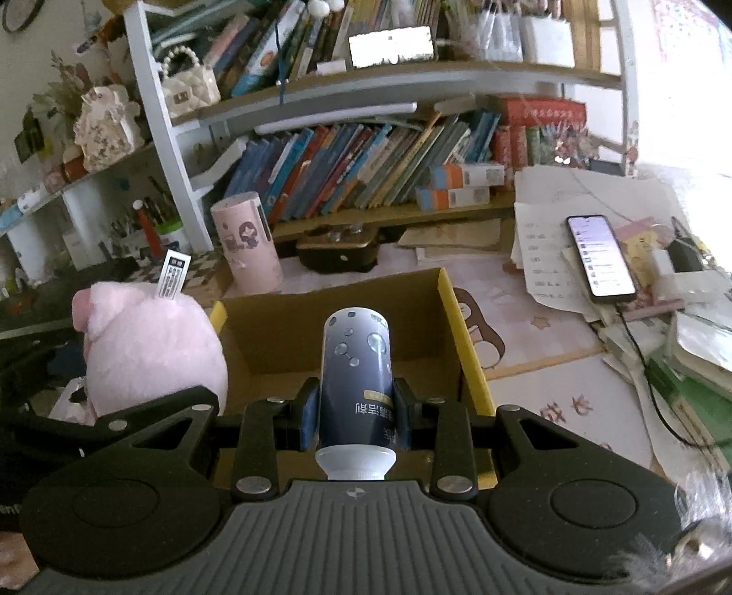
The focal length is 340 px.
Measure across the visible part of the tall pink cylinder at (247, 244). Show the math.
Real span ≈ 8.0 cm
Endpoints: (224, 252), (271, 237)
Span in the image = sqrt((271 - 224)^2 + (252 - 237)^2) = 49 px
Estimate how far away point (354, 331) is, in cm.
14.1
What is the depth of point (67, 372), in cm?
47.8
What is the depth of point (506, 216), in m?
0.626
